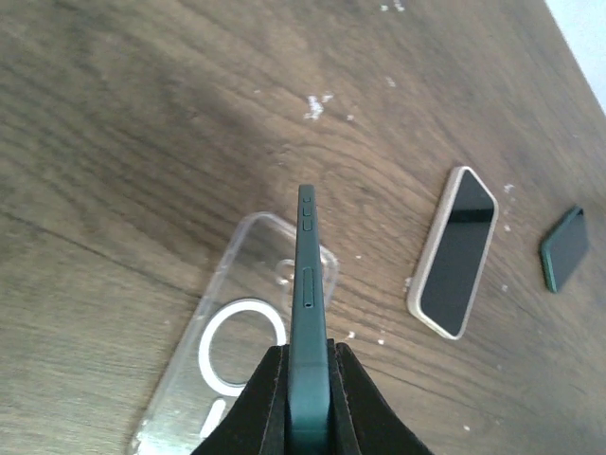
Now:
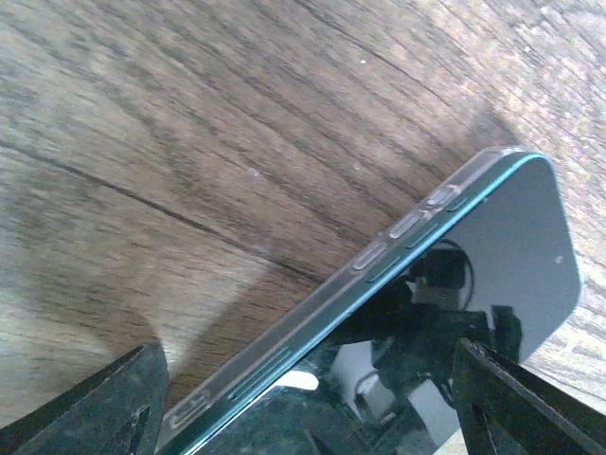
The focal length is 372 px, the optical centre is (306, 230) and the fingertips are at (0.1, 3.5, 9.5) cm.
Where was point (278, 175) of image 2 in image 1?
[143, 226]
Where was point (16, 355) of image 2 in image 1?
out of view
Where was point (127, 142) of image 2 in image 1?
[60, 210]
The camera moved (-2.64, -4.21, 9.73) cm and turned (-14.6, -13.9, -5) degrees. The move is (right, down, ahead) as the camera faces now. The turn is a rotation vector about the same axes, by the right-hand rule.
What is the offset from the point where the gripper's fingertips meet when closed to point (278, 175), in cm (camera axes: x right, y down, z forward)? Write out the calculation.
Same point in image 1: (143, 226)
Lens distortion: small
Corrected for the turn = (143, 226) rotated by (14.6, 13.9, 5) degrees = (243, 122)
Shift in y = 122 - 175 = -53 px
Pixels from centre = 122 - 230 = -108 px
Depth = (focal length * move down - pixels from centre * move ahead) / shift = (372 * (-4.21) - (-108) * 9.73) / (-53) = (-1566.12 - (-1050.84)) / (-53) = -515.28 / (-53) = 9.7 cm
Right of the camera = (x - centre x) * depth / focal length = (278 - 306) * 9.7 / 372 = -0.7 cm
Down from the camera = (y - centre y) * depth / focal length = (175 - 230) * 9.7 / 372 = -1.4 cm
From the fingertips = (right, down, depth) - fingertips = (-0.7, -1.4, 9.7) - (0.1, 3.5, 9.5) = (-0.8, -4.9, 0.2) cm
If I closed now, would that point be between the fingertips? no
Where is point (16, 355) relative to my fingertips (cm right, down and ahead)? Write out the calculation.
Same point in image 1: out of view, so can't triangulate
Depth: about 8.5 cm
Right of the camera = (x - centre x) * depth / focal length = (16 - 306) * 8.5 / 372 = -6.6 cm
Down from the camera = (y - centre y) * depth / focal length = (355 - 230) * 8.5 / 372 = 2.9 cm
From the fingertips = (right, down, depth) - fingertips = (-6.6, 2.9, 8.5) - (0.1, 3.5, 9.5) = (-6.7, -0.6, -1.0) cm
If I closed now, would that point be between the fingertips? no
